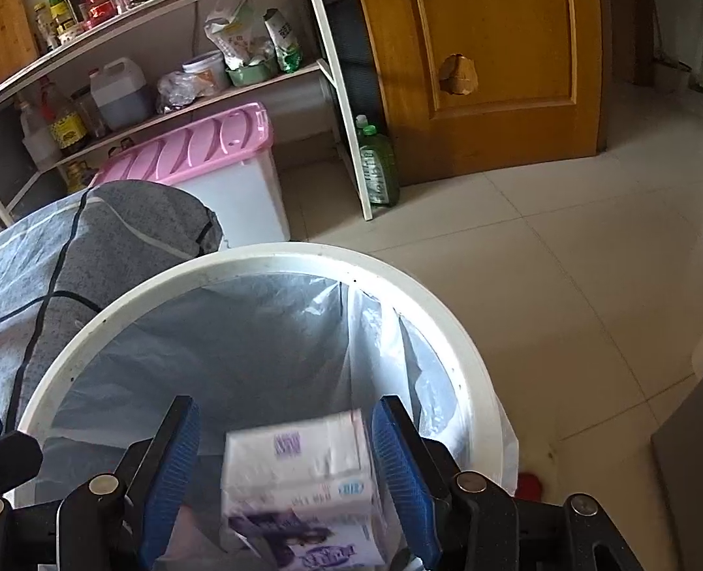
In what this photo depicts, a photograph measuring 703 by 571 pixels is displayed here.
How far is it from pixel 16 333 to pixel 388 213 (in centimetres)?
98.6

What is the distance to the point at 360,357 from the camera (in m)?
0.23

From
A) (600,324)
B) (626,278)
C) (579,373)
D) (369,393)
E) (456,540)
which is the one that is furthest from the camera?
(626,278)

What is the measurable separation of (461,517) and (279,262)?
0.603ft

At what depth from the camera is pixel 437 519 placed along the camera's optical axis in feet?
0.23

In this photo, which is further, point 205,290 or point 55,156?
point 55,156

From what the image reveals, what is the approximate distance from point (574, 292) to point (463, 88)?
24.24 inches

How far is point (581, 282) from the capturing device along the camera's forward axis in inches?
32.87

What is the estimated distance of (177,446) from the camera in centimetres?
9.0

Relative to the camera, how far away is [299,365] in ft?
0.82

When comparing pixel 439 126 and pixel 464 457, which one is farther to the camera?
pixel 439 126

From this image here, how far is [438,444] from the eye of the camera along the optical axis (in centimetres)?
9.8

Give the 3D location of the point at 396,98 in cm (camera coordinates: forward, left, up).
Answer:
(101.0, -13.8, 50.7)

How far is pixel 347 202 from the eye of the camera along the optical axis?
3.854ft

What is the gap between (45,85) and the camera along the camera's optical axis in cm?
84.7

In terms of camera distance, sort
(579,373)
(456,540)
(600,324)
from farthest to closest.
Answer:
(600,324)
(579,373)
(456,540)

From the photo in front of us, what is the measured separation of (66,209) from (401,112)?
35.95 inches

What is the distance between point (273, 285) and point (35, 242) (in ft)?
0.95

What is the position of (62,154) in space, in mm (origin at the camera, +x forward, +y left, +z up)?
(1005, 907, 446)

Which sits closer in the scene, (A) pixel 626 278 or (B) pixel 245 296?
(B) pixel 245 296

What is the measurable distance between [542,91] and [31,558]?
1351mm

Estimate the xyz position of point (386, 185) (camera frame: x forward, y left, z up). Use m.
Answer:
(1.077, -0.099, 0.271)

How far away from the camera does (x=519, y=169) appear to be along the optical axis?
46.72 inches
